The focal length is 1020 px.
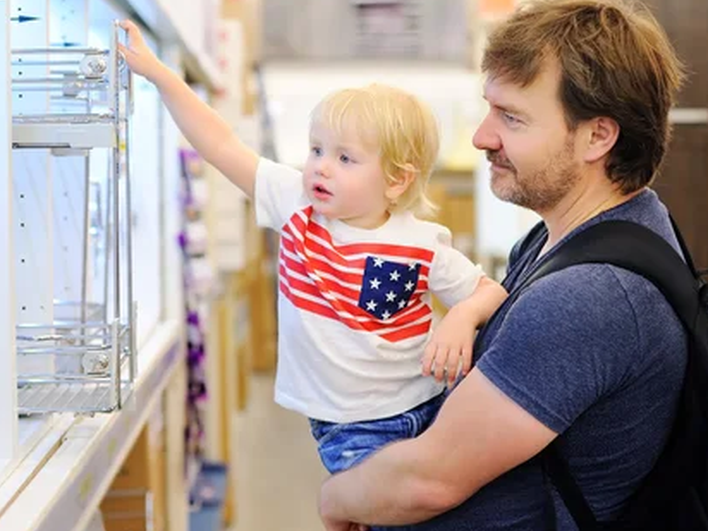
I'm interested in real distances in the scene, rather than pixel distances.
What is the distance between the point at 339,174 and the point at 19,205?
1.86 feet

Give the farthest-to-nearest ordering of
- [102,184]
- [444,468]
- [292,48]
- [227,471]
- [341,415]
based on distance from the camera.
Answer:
[292,48] > [227,471] > [102,184] > [341,415] > [444,468]

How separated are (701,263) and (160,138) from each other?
8.39 ft

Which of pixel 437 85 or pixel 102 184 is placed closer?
pixel 102 184

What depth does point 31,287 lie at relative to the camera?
5.75 ft

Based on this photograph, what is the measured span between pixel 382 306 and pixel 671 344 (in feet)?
1.57

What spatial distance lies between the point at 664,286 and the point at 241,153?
76 cm

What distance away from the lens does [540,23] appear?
4.69ft

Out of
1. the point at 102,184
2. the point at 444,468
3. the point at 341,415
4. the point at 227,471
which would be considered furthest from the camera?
the point at 227,471

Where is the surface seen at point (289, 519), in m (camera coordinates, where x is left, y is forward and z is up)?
(0.27, 4.27, -1.06)

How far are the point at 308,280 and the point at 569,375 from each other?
514 millimetres

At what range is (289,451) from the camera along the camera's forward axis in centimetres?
536

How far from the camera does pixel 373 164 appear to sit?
1627mm

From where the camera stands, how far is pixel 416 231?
1694mm

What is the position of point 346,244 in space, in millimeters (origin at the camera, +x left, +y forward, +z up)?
(13, 1662, 34)

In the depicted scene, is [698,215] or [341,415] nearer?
[341,415]

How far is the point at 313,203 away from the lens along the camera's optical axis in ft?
5.42

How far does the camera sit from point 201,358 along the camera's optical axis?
3.31m

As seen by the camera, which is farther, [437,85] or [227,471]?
[437,85]

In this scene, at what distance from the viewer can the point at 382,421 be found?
5.36 feet

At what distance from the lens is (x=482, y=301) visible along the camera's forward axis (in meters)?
1.59

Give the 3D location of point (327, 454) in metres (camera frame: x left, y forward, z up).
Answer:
(0.04, 1.63, -0.30)

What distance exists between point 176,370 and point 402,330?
4.41ft
